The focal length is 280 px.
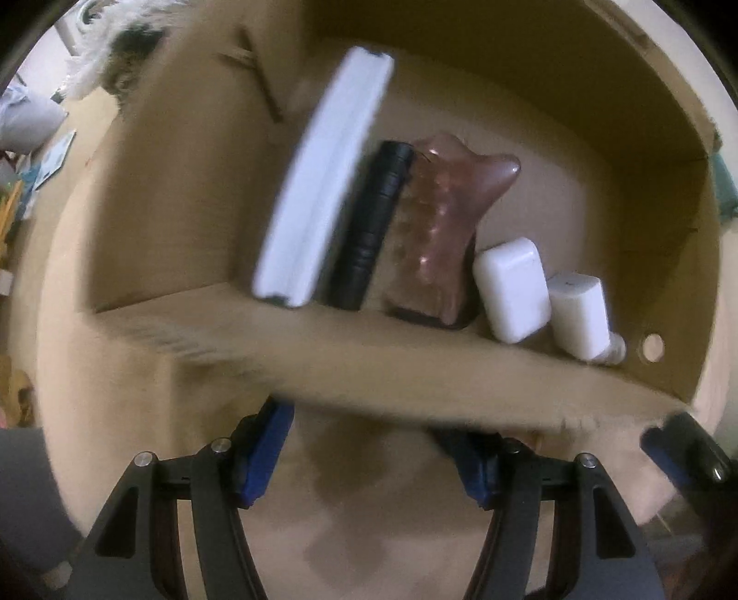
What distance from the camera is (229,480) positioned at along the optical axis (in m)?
0.061

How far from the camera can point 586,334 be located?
0.383 ft

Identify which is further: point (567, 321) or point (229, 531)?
point (567, 321)

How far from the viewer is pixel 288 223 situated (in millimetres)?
90

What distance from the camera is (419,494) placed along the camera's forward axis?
0.404 ft

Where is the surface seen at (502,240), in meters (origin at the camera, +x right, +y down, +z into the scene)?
(0.074, -0.040, 0.139)

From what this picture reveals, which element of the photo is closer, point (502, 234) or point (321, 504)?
point (321, 504)

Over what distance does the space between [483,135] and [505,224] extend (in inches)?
2.17

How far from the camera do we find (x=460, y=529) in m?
0.123

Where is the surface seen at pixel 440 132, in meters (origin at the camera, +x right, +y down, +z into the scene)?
(0.040, -0.099, 0.128)

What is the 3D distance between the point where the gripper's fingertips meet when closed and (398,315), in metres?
0.038

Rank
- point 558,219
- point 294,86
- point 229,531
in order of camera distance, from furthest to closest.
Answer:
point 558,219 > point 294,86 > point 229,531

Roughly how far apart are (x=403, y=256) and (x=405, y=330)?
38 millimetres

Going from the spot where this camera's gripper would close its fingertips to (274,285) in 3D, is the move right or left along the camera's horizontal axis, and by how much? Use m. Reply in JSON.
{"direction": "left", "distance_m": 0.031}

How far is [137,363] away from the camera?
0.364 feet

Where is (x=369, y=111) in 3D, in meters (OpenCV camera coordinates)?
(0.001, -0.076, 0.087)

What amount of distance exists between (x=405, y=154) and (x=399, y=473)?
15.3 centimetres

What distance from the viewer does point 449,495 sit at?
0.411 feet

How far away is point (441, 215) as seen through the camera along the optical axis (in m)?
0.130

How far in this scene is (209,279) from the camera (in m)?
0.099

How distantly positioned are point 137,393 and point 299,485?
97 mm

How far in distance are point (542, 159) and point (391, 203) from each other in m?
0.113

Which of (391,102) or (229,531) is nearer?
(229,531)

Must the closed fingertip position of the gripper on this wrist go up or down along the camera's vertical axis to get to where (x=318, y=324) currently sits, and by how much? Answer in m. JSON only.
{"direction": "up", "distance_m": 0.031}

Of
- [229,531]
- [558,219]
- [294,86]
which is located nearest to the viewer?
[229,531]

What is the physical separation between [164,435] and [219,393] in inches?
1.69

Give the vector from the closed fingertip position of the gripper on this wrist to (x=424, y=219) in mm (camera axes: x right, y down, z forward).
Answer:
(28, -81, 1)
